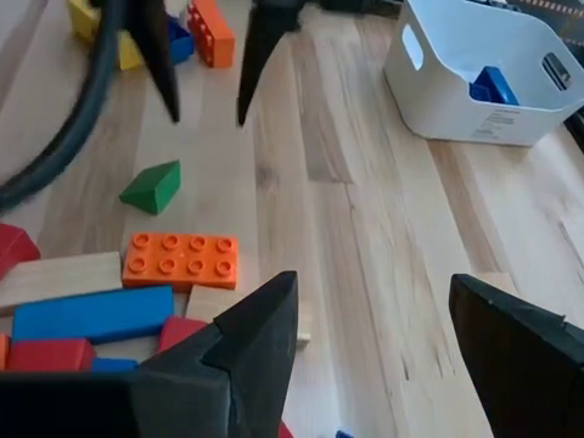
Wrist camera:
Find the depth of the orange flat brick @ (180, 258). ~0.238 metres
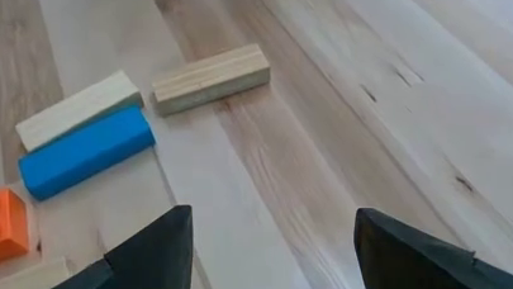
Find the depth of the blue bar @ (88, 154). ~0.234 metres
